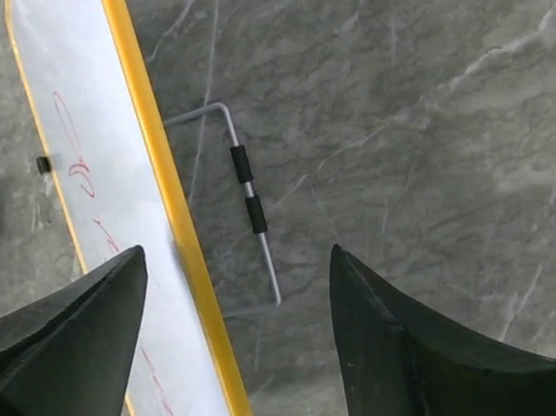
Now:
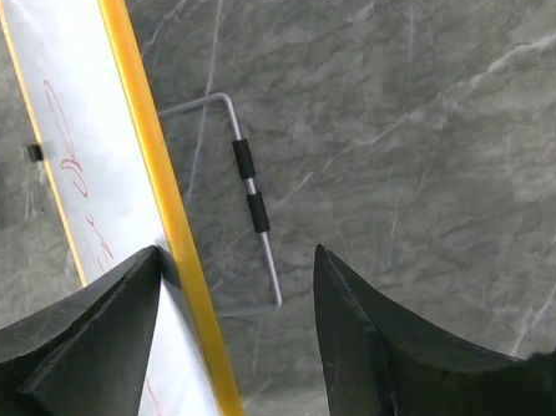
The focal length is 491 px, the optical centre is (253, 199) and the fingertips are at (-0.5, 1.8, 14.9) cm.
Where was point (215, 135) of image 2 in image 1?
[213, 142]
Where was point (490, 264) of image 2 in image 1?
[476, 254]
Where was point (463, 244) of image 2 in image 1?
[450, 236]
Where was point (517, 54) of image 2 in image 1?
[491, 57]
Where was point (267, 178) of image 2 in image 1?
[264, 182]
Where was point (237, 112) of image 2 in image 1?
[234, 120]
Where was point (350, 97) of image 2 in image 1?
[339, 103]
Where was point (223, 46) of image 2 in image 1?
[220, 59]
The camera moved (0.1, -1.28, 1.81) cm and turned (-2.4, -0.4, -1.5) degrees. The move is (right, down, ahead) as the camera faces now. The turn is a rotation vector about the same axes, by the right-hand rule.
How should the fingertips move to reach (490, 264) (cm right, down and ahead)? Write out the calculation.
In image 1: (476, 254)
Lens distortion: small
With the camera's turn undone = (476, 254) rotated by (2.4, 0.4, 1.5) degrees = (478, 239)
Shift in y = 239 − 264 = -25 px
Pixels from centre = 239 − 199 = 40 px
Depth = (focal length × move down − pixels from centre × move ahead) ÷ shift = (491 × (-1.28) − 40 × 1.81) ÷ (-25) = (-628.48 − 72.4) ÷ (-25) = -700.88 ÷ (-25) = 28.0 cm
Right of the camera = (x − centre x) × depth ÷ focal length = (490 − 253) × 28.0 ÷ 491 = 13.5 cm
Down from the camera = (y − centre y) × depth ÷ focal length = (264 − 199) × 28.0 ÷ 491 = 3.7 cm
Offset = (right, down, depth) − fingertips = (13.5, 3.7, 28.0) − (-0.5, 1.8, 14.9) = (14.0, 1.9, 13.1) cm
Between the fingers? no
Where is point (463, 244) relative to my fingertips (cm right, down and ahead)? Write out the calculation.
In image 1: (450, 236)
Lens distortion: small
With the camera's turn undone = (450, 236) rotated by (2.4, 0.4, 1.5) degrees = (453, 221)
Shift in y = 221 − 244 = -23 px
Pixels from centre = 221 − 199 = 22 px
Depth = (focal length × move down − pixels from centre × move ahead) ÷ shift = (491 × (-1.28) − 22 × 1.81) ÷ (-23) = (-628.48 − 39.82) ÷ (-23) = -668.3 ÷ (-23) = 29.1 cm
Right of the camera = (x − centre x) × depth ÷ focal length = (463 − 253) × 29.1 ÷ 491 = 12.4 cm
Down from the camera = (y − centre y) × depth ÷ focal length = (244 − 199) × 29.1 ÷ 491 = 2.7 cm
Offset = (right, down, depth) − fingertips = (12.4, 2.7, 29.1) − (-0.5, 1.8, 14.9) = (12.9, 0.9, 14.2) cm
Between the fingers? no
